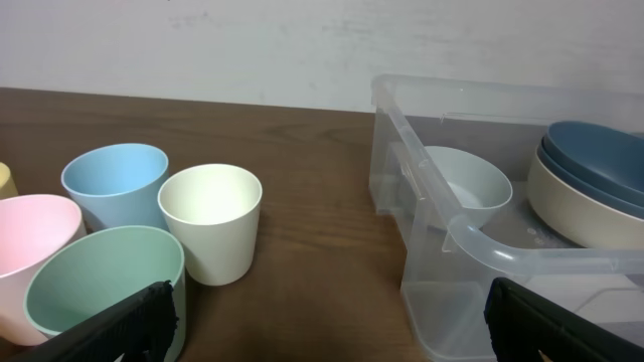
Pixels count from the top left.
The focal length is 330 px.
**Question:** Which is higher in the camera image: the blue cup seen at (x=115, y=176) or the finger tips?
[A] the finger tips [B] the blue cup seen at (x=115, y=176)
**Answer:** [B]

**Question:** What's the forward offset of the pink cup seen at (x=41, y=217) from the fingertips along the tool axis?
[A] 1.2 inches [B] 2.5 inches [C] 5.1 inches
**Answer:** [C]

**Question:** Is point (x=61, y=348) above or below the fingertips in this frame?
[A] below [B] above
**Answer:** [A]

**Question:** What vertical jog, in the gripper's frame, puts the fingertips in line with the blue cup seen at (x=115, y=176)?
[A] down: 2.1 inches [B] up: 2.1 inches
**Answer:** [A]

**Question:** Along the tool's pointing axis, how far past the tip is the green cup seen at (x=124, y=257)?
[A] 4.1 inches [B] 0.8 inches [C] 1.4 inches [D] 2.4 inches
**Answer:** [A]

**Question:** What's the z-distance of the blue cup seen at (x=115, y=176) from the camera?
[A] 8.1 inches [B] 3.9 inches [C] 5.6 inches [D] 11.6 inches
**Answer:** [D]

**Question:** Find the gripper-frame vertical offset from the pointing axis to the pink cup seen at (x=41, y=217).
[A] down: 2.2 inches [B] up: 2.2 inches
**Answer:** [A]

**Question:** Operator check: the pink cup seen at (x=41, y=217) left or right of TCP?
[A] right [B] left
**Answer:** [B]

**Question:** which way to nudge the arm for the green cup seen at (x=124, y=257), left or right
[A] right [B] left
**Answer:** [B]

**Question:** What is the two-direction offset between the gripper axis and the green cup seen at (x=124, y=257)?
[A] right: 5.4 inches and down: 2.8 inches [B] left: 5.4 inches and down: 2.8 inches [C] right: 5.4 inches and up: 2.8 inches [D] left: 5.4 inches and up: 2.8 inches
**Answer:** [B]

